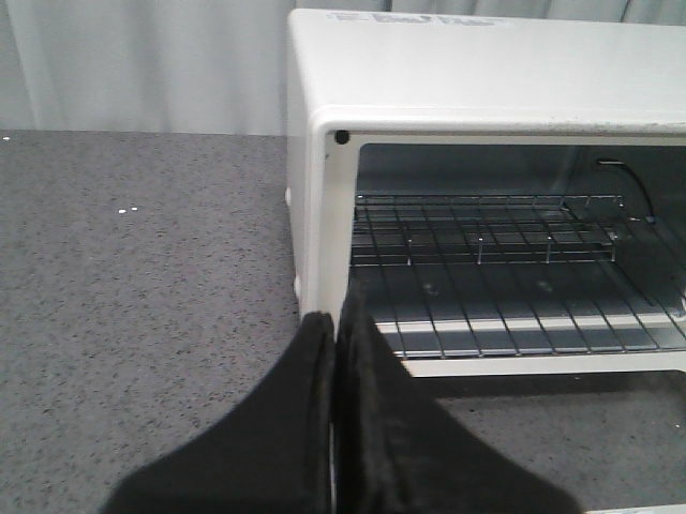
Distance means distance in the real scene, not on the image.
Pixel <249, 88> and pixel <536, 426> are 49.8 cm apart.
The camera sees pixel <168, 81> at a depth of 63.9 cm.
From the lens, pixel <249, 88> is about 65.6 cm away.
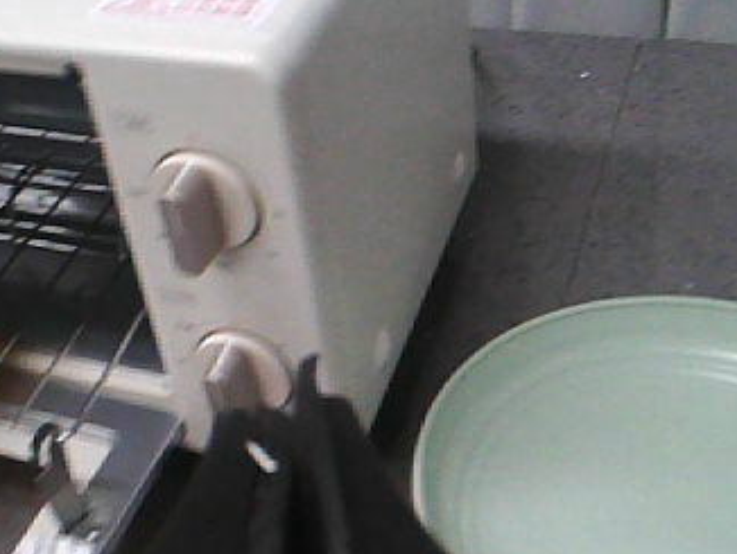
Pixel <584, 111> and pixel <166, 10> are 36.5 cm apart.
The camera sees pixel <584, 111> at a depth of 63.5 cm.
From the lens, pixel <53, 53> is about 31.2 cm away.
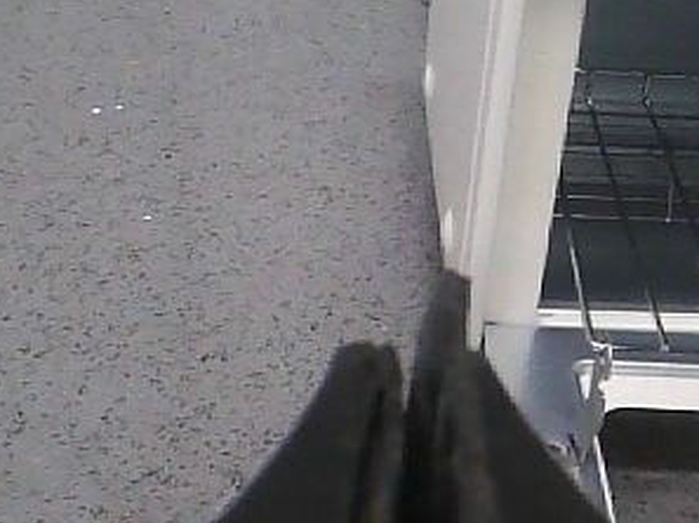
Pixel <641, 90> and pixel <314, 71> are 19.3 cm apart.
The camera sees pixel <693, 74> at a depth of 52.9 cm.
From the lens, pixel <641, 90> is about 53.2 cm away.
